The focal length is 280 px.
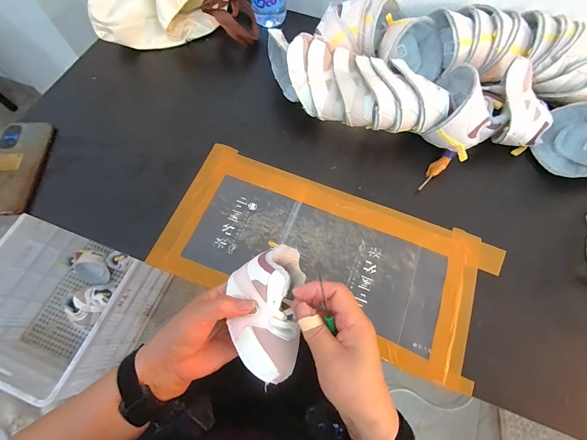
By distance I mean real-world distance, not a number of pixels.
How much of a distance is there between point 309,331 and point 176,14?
0.60m

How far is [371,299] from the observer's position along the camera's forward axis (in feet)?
1.22

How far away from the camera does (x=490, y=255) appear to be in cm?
40.3

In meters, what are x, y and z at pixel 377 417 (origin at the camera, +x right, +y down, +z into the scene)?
(0.072, 0.170, 0.240)

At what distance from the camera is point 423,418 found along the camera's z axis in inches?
37.61

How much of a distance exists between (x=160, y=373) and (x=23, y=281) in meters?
1.03

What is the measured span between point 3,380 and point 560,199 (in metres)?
1.34

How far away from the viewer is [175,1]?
515 millimetres

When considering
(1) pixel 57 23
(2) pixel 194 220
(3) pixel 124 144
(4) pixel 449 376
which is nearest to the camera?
(4) pixel 449 376

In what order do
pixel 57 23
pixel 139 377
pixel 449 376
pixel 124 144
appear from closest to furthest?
pixel 139 377 < pixel 449 376 < pixel 124 144 < pixel 57 23

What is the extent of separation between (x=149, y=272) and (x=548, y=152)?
108.1cm

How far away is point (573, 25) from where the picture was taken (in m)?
0.43

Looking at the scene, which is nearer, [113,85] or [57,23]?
[113,85]

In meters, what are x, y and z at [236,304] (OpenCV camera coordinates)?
(-0.057, 0.084, 0.278)

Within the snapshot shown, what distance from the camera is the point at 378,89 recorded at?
40.2 cm

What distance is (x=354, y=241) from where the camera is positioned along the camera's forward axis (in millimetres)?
406

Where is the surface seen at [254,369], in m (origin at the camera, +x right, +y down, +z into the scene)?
(-0.038, 0.147, 0.275)

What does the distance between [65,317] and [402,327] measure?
124.4 centimetres

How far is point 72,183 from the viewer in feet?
1.49

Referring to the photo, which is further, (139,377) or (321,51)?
(321,51)

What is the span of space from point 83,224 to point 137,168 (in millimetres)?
118

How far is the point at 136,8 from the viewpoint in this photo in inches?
20.55

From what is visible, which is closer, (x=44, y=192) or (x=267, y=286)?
(x=267, y=286)
